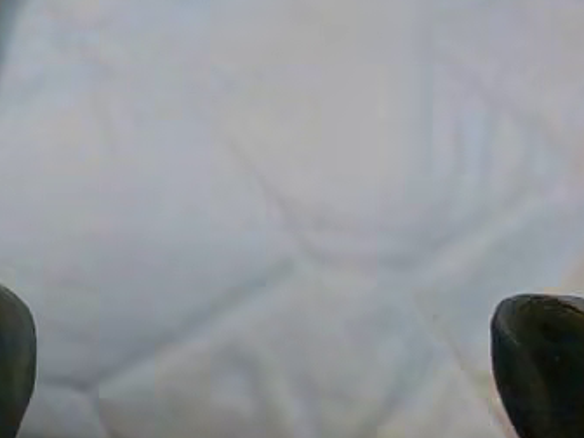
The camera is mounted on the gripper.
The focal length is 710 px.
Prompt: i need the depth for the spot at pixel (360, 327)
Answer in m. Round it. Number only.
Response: 0.22

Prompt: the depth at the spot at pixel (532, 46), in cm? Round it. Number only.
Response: 28

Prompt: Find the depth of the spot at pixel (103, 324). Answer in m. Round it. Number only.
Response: 0.21

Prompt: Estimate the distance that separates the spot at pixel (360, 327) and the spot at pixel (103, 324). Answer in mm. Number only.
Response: 79

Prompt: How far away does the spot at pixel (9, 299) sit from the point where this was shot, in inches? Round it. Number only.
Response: 4

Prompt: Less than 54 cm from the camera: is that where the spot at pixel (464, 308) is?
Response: yes

